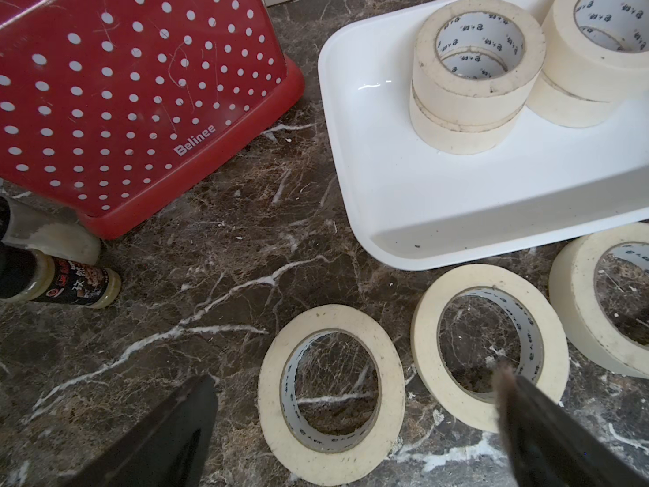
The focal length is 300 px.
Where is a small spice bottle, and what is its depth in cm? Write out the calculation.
Position in the image: (28, 278)
Edge pixels: (32, 300), (36, 250)
Apparent span = √((36 − 32)² + (300 − 250)²) = 50 px
Actual span ≈ 3.8 cm
Distance = focal length × actual span / apparent span = 300 × 3.8 / 50 = 22.8 cm
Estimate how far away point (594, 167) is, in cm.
30.6
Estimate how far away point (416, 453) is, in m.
0.241
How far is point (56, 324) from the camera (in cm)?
30.3
